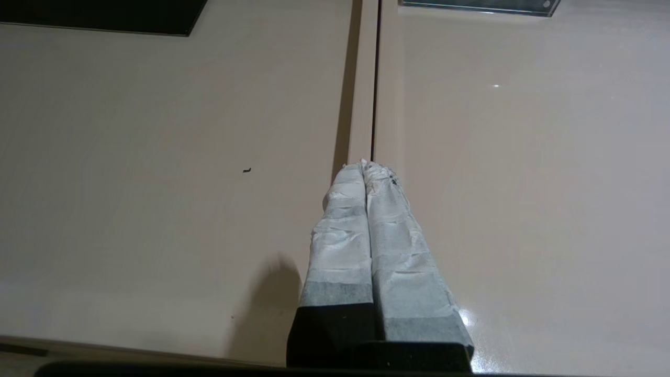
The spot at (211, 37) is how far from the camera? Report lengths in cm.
29.1 cm

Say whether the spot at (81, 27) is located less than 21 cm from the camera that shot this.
no

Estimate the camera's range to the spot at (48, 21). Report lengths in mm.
299 mm

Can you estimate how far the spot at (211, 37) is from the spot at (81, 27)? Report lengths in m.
0.118 m

